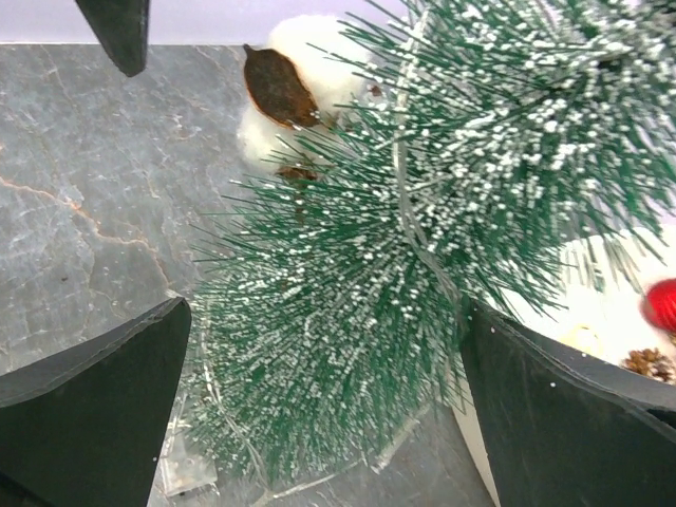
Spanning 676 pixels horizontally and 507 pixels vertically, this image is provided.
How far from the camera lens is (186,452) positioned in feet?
1.02

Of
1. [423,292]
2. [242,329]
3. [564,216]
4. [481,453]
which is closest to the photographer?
[564,216]

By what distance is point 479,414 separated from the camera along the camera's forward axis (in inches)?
5.17

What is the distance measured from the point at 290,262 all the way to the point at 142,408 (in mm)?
64

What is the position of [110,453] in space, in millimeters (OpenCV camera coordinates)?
(-48, 42, 94)

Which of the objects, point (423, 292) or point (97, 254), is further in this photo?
point (97, 254)

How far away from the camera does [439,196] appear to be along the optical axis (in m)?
0.12

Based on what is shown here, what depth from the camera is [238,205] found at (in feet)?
1.43

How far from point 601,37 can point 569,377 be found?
6.9 centimetres

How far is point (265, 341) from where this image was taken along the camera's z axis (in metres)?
0.18

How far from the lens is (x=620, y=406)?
0.07 metres

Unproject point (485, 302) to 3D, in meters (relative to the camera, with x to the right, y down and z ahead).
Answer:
(0.043, 0.014, 0.135)

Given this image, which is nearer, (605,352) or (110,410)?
(110,410)

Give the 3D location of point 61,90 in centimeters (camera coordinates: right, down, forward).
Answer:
(-28.1, -16.6, 45.4)

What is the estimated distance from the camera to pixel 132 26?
7.45 inches

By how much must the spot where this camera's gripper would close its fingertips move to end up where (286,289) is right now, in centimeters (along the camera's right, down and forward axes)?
(-1.3, -0.5, 0.8)

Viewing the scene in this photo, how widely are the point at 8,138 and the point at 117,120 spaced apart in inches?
3.77

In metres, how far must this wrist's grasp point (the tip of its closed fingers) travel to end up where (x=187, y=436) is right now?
0.22

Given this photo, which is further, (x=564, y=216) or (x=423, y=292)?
(x=423, y=292)

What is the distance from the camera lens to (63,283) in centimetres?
35.0

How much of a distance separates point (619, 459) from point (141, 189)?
0.42 metres

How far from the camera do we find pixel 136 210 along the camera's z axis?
0.40 metres

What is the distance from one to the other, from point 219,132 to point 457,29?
1.359 ft

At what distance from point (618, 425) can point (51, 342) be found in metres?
0.36

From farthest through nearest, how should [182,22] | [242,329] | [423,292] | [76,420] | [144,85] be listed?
[182,22] > [144,85] > [242,329] > [423,292] > [76,420]

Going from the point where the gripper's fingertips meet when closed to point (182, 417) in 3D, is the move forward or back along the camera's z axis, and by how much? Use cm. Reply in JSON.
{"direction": "forward", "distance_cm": 17.1}

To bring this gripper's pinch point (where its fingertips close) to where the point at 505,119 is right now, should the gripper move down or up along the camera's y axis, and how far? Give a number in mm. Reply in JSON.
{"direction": "up", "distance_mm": 48}
